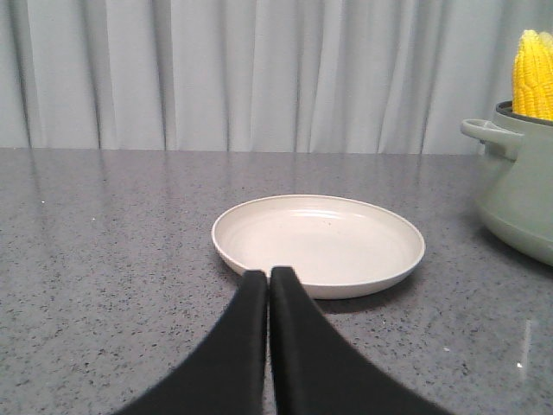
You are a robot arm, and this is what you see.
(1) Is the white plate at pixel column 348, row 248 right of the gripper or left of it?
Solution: Right.
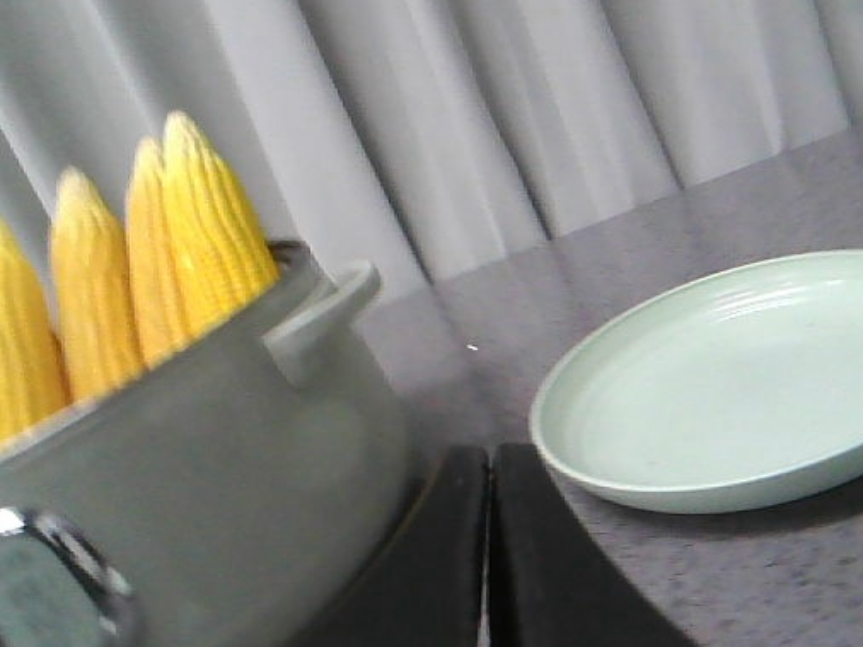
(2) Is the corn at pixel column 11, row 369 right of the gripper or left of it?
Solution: Left.
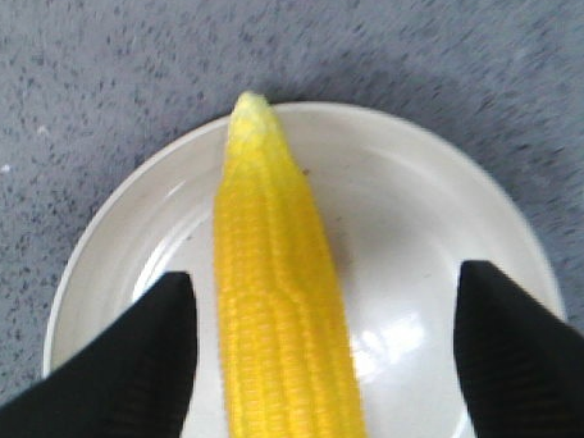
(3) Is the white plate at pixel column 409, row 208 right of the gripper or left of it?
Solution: Right.
